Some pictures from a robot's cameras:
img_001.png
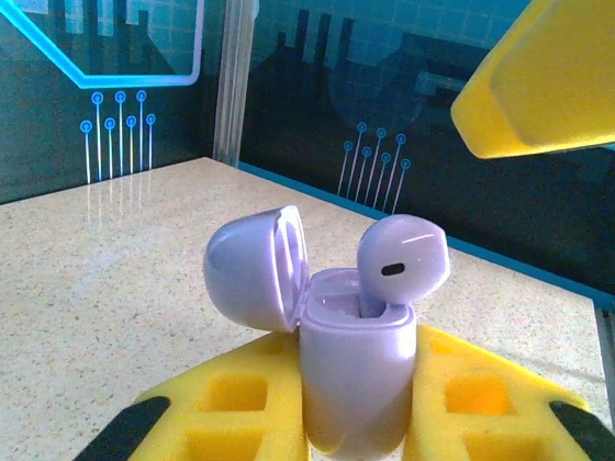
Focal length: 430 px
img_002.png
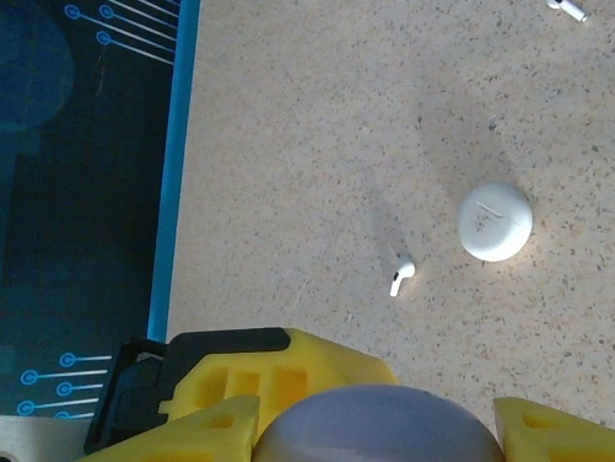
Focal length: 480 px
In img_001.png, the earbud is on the right.
